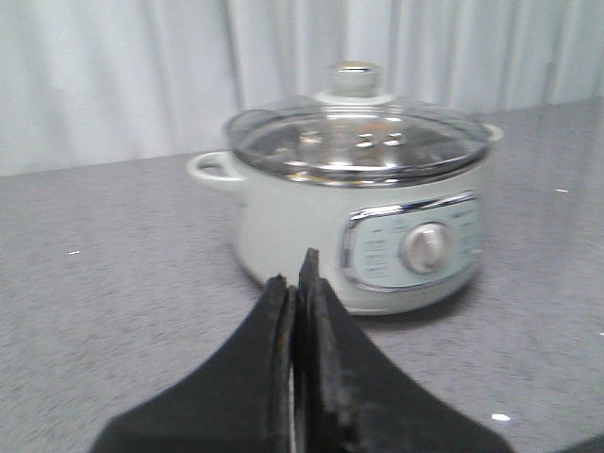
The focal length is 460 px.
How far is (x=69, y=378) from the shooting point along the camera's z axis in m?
0.35

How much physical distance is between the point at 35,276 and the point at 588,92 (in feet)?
3.65

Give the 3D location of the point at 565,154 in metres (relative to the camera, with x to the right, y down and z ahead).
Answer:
(0.414, -0.081, 0.734)

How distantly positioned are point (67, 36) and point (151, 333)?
0.49m

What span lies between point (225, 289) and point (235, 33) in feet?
1.47

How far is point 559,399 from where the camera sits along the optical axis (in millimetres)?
319

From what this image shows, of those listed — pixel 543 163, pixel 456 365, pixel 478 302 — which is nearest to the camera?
pixel 456 365

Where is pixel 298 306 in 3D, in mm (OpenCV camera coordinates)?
(-1, 27, 125)

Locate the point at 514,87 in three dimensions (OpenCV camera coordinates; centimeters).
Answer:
(43.6, -24.4, 96.1)

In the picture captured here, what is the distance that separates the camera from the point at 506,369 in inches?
13.54

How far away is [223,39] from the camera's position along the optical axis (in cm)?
72.9

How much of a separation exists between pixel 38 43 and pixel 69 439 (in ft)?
1.84

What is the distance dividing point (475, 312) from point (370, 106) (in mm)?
199

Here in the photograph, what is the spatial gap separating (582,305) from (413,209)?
7.82 inches

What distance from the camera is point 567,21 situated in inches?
36.59

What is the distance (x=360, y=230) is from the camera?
1.091ft

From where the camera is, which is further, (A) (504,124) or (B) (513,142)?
(A) (504,124)

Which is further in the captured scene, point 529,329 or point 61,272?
point 61,272

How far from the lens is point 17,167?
0.72 metres

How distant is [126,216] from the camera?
1.918 ft

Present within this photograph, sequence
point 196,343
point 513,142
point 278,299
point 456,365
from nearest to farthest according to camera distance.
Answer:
point 278,299 → point 456,365 → point 196,343 → point 513,142

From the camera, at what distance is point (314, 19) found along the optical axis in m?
0.76
